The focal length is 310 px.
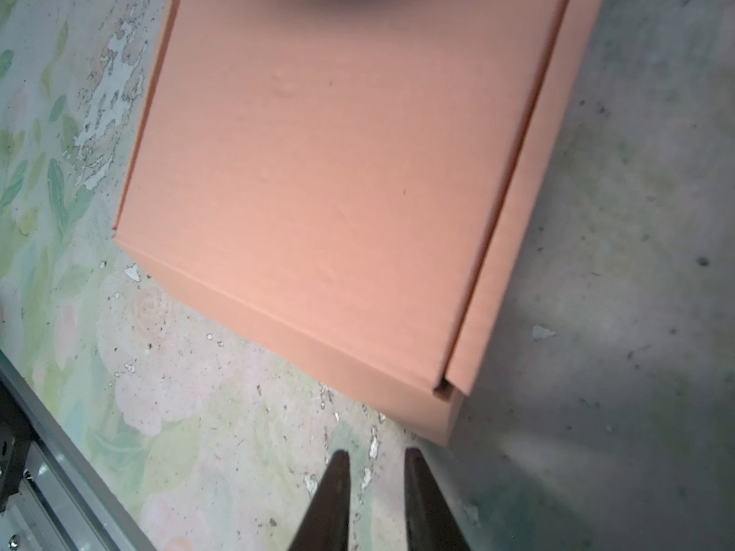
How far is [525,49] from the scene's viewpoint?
0.071m

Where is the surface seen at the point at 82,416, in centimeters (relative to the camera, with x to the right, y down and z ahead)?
(-19.3, 8.9, 21.0)

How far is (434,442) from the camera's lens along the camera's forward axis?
4.38 inches

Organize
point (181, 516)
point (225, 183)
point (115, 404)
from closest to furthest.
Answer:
1. point (225, 183)
2. point (181, 516)
3. point (115, 404)

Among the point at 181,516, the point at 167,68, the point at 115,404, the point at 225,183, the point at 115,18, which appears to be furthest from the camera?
the point at 115,18

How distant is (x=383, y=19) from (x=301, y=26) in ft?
0.093

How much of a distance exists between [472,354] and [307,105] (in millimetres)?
81

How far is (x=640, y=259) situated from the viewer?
0.300 feet

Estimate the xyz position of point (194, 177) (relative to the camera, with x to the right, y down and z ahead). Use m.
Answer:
(-0.062, -0.033, 0.113)

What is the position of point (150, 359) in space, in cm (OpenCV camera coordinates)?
(-12.8, 4.7, 18.4)

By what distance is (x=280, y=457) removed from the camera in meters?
0.139

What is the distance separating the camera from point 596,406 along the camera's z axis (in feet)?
0.303

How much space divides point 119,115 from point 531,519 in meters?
0.306

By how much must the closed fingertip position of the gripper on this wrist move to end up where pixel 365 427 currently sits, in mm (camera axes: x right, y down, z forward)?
(-1, 3, 31)

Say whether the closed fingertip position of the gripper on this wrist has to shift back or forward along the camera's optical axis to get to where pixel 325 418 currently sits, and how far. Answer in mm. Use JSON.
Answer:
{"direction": "forward", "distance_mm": 39}

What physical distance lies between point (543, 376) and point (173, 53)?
6.91 inches

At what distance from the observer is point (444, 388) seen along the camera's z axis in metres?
0.073

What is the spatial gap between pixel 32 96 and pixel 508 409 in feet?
1.374

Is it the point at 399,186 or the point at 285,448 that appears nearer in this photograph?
the point at 399,186

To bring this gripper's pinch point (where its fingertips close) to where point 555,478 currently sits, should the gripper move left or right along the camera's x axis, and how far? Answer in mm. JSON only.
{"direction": "right", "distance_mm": 59}

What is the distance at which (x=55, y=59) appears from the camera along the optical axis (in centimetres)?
26.4

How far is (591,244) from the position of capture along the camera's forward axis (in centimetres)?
9.7

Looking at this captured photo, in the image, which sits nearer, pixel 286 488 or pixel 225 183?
pixel 225 183

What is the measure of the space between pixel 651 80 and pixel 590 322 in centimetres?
7.1

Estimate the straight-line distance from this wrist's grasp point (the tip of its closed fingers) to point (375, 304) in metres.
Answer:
0.049

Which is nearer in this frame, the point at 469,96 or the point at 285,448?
the point at 469,96

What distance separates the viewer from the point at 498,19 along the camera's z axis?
75 mm
